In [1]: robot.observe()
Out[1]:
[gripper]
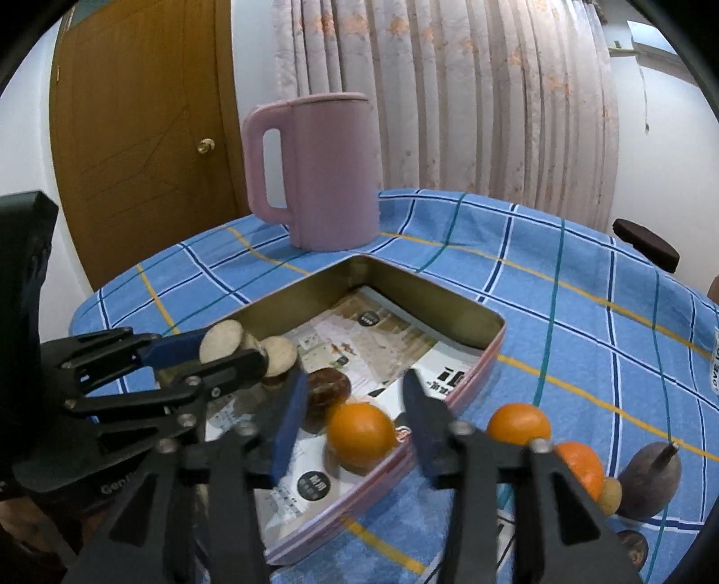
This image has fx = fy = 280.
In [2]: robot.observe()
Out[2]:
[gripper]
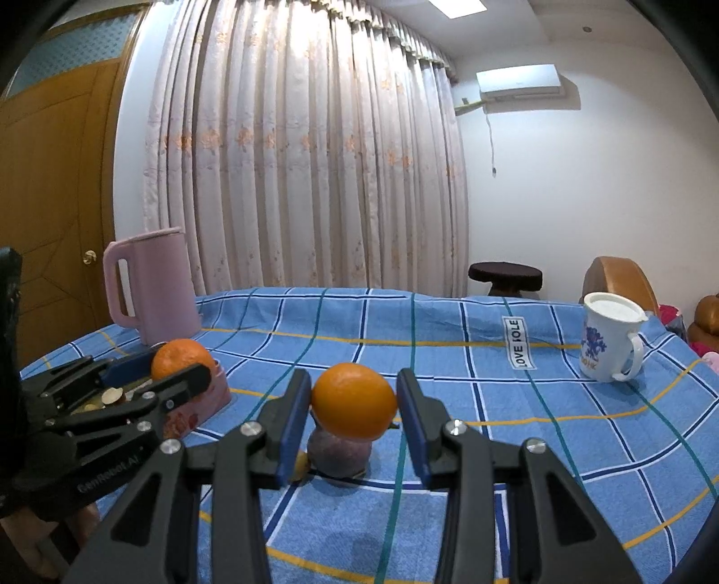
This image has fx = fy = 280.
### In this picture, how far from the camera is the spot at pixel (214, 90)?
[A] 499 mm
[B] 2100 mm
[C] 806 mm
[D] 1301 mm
[C] 806 mm

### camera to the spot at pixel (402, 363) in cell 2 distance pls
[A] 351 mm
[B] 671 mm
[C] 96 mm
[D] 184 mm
[A] 351 mm

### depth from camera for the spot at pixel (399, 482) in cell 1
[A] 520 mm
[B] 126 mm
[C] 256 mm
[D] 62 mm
[B] 126 mm

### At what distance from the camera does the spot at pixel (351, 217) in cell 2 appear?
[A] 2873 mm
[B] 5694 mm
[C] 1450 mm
[C] 1450 mm

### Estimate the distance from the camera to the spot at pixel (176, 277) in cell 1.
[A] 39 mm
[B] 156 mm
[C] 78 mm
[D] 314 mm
[D] 314 mm

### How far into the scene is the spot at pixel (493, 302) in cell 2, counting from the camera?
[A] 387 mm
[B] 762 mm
[A] 387 mm

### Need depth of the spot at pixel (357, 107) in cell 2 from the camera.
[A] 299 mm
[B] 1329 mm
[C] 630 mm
[B] 1329 mm

